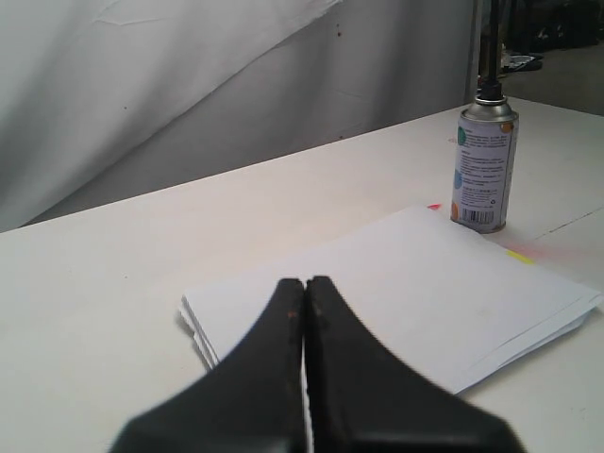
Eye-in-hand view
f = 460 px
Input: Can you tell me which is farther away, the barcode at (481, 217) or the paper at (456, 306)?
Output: The barcode
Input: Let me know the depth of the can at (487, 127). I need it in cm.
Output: 48.0 centimetres
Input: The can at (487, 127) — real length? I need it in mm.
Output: 145 millimetres
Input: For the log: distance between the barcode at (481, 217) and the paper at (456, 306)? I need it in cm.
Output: 14.8 centimetres
